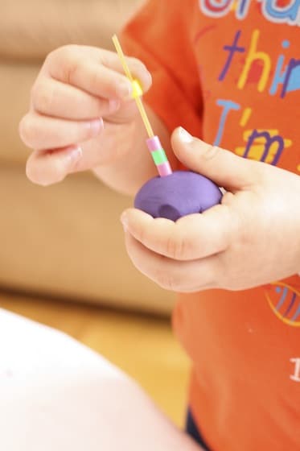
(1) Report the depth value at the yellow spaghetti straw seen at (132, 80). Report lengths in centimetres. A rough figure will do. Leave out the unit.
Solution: 43
